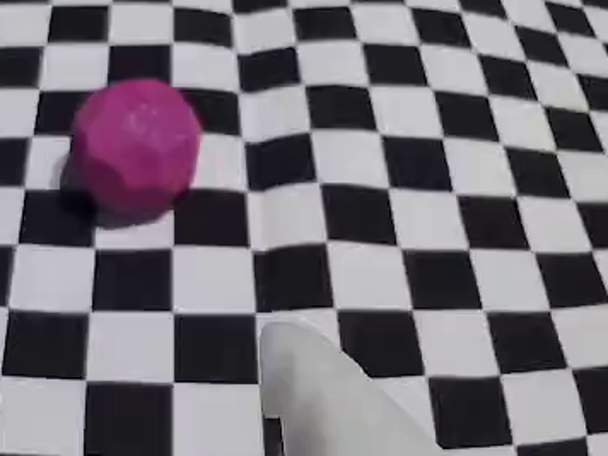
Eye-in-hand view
Do you know how wide the pink ball at (135, 128) is?
(A) 5.8cm (B) 3.0cm (C) 1.6cm
-> B
